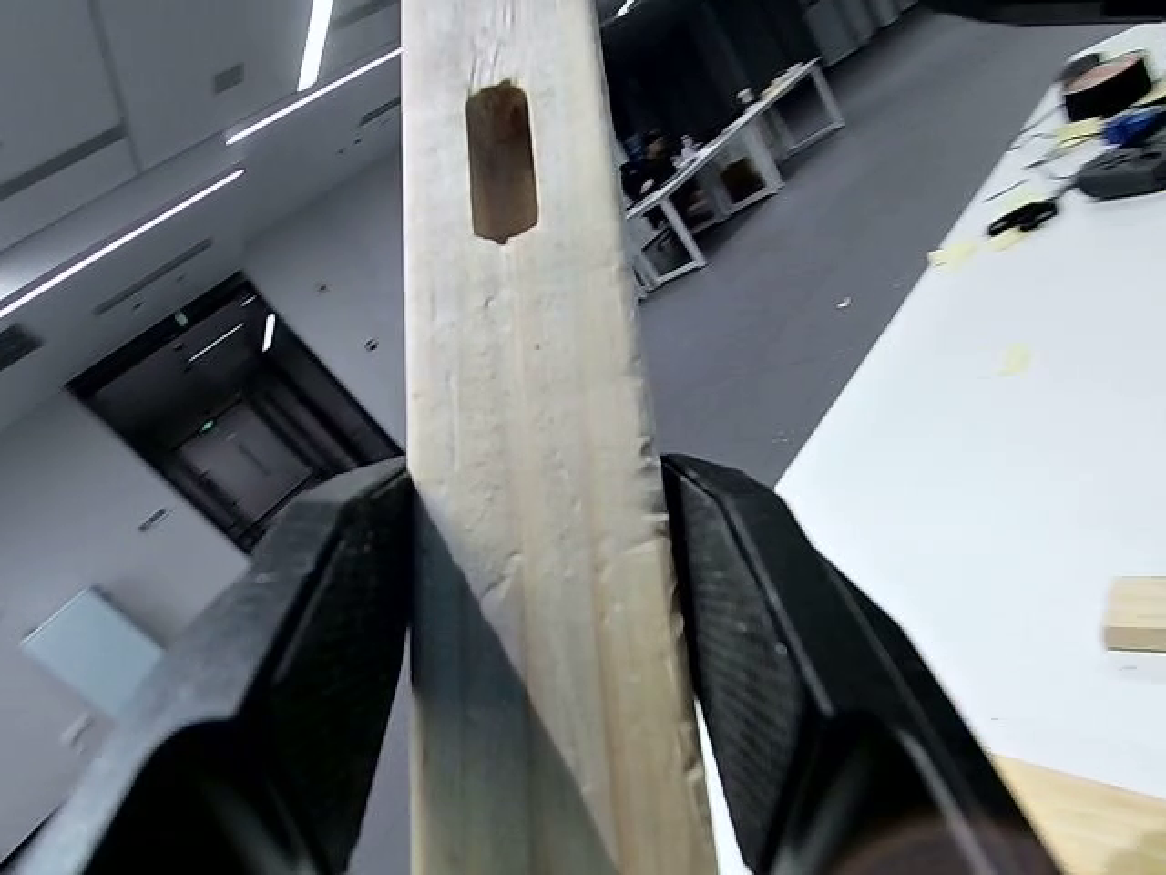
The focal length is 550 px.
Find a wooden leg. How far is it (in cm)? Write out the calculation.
Position in the image: (521, 365)
Opposite edges: (407, 439), (651, 436)
Apparent size = √((651 − 407)² + (439 − 436)²) = 244 px
Physical size ≈ 3.8 cm
Distance = focal length × physical size / apparent size = 550 × 3.8 / 244 = 8.6 cm
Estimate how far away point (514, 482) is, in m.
0.08
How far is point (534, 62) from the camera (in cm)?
10.2
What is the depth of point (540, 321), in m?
0.09
